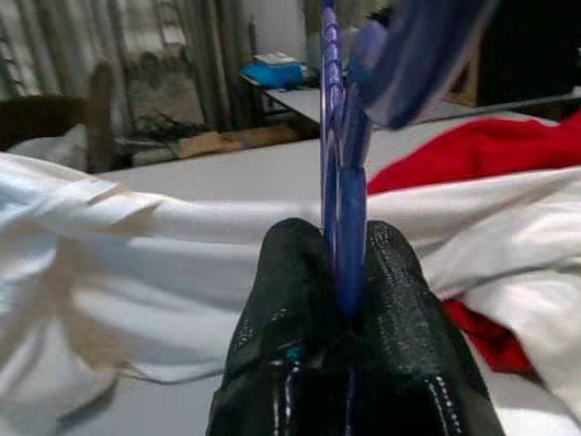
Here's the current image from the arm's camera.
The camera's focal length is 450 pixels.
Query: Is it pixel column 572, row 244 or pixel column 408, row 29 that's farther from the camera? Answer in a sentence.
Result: Of pixel column 572, row 244 and pixel column 408, row 29, the one sitting further away is pixel column 572, row 244.
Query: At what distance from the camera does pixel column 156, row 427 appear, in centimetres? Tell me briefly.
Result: Measured from the camera, pixel column 156, row 427 is 24.3cm away.
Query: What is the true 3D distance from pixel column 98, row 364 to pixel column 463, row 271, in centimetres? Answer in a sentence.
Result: The straight-line distance between pixel column 98, row 364 and pixel column 463, row 271 is 23.2cm.
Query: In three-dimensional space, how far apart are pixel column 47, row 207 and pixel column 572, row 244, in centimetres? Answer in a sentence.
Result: Taking depth into account, pixel column 47, row 207 and pixel column 572, row 244 are 29.2cm apart.
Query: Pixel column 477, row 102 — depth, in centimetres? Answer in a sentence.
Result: Relative to the camera, pixel column 477, row 102 sits at a depth of 94.0cm.
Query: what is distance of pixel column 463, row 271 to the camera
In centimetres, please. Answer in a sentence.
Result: The photo places pixel column 463, row 271 at a depth of 28.7cm.
